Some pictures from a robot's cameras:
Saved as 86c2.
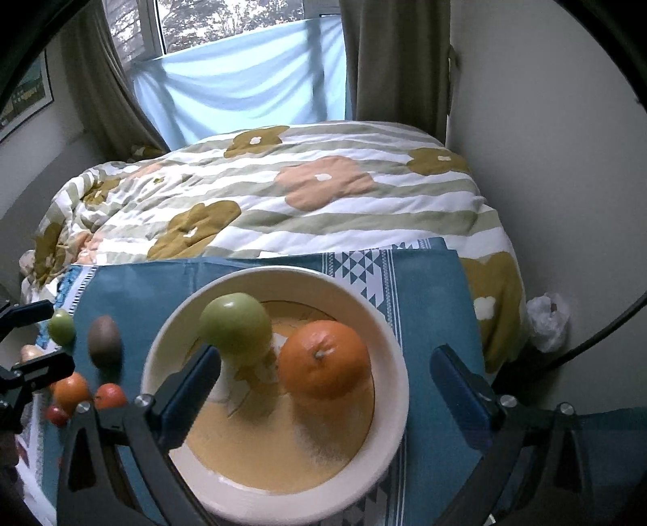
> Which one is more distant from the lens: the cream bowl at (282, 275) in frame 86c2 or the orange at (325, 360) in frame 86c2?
cream bowl
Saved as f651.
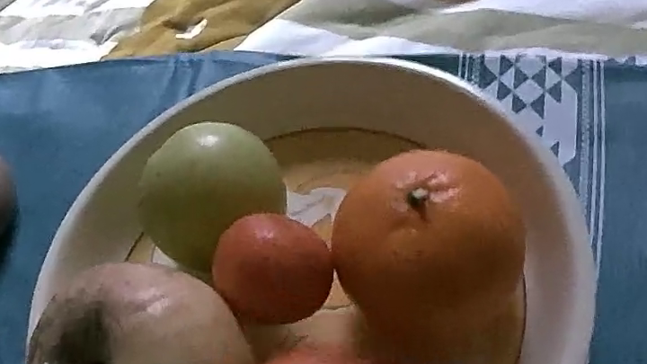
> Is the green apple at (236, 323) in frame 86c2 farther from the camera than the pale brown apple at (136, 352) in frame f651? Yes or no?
Yes
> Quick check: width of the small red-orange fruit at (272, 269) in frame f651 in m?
0.036
